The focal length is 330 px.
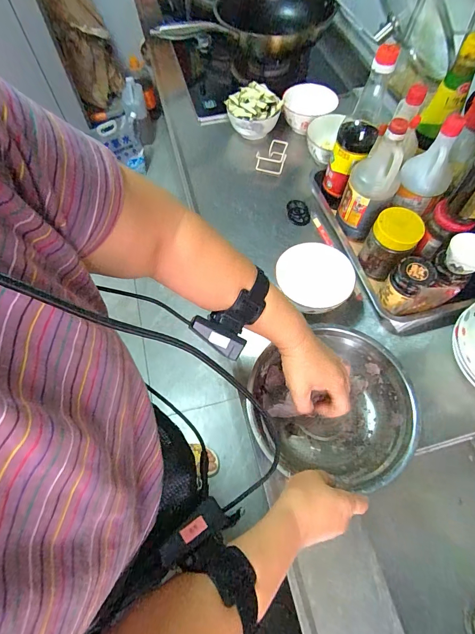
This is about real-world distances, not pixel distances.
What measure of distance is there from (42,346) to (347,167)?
0.624 meters

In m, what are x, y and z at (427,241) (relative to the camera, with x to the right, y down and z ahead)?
(0.335, -0.134, 0.588)

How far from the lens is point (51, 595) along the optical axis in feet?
0.565

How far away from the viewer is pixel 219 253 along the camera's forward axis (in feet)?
1.136

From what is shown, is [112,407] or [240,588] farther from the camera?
[240,588]

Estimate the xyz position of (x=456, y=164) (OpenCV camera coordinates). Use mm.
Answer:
(412, -286, 628)

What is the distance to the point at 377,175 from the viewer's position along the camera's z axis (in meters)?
0.568

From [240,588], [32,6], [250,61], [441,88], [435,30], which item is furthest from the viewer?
[32,6]

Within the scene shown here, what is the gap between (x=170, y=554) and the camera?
0.978 feet

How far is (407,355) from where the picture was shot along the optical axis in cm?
58.7

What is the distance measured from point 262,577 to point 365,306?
464mm

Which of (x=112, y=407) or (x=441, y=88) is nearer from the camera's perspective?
(x=112, y=407)

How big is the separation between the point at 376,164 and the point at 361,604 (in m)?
0.635

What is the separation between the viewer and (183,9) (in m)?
1.299

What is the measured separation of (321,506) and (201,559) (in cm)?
13.5

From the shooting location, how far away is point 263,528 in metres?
0.327

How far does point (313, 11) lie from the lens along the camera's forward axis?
954mm

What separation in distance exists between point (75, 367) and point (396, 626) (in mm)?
497

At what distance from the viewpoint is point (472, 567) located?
63.1cm

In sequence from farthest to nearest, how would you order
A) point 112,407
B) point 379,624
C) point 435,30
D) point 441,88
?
point 435,30
point 441,88
point 379,624
point 112,407

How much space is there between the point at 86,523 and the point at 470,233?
61.4 centimetres

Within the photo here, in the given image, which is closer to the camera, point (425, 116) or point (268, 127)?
point (425, 116)

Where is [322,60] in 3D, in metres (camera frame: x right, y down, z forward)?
(0.255, -0.764, 0.993)
